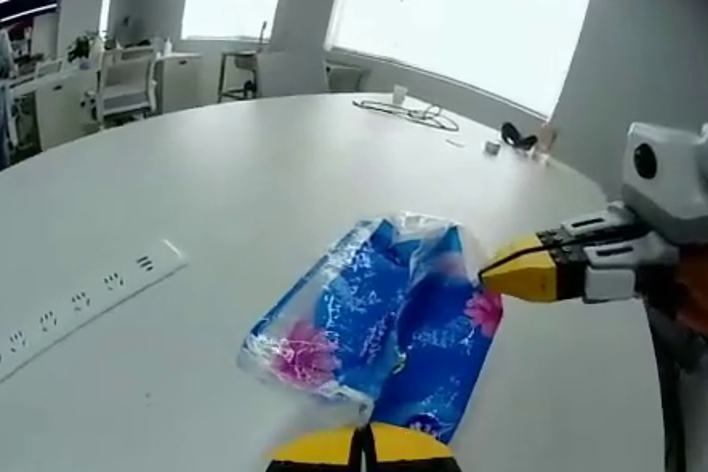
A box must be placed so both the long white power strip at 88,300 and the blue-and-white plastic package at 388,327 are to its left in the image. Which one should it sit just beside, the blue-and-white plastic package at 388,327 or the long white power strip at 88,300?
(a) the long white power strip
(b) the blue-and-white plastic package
(b)
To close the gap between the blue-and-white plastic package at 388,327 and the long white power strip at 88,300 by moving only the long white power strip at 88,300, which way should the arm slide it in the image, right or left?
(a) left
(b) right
(b)
